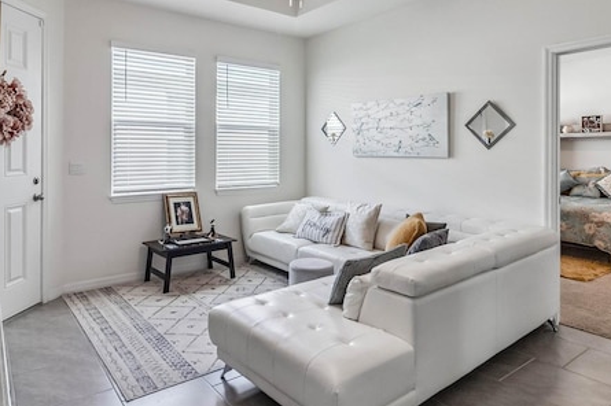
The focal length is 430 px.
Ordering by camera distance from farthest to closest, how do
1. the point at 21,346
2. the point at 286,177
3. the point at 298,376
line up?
1. the point at 286,177
2. the point at 21,346
3. the point at 298,376

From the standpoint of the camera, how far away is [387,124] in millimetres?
4684

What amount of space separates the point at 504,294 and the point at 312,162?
11.2 feet

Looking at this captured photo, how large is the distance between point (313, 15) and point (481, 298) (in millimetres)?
3522

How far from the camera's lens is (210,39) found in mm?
4781

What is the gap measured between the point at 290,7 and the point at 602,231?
4261mm

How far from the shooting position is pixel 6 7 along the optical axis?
312 centimetres

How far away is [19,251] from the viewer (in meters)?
3.47

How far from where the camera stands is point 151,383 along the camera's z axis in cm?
255

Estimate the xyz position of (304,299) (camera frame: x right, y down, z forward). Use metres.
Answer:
(-0.01, 0.58, 2.62)

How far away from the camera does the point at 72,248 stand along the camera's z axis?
404 centimetres

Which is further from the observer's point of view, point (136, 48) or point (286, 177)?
point (286, 177)

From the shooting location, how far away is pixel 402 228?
3512 millimetres

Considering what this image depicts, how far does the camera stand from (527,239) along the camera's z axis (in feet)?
9.77

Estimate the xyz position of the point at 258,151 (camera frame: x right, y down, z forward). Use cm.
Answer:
(-60, -66, 538)

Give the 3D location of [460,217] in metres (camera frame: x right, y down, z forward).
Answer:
(1.39, 0.12, 4.00)

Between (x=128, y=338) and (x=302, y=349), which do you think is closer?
(x=302, y=349)

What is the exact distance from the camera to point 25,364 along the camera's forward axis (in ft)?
8.81

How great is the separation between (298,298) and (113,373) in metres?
1.24

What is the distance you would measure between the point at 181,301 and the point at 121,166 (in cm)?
155

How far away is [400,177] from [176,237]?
2.48 m

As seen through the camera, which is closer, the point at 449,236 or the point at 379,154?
the point at 449,236

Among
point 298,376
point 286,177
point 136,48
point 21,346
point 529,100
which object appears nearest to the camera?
point 298,376
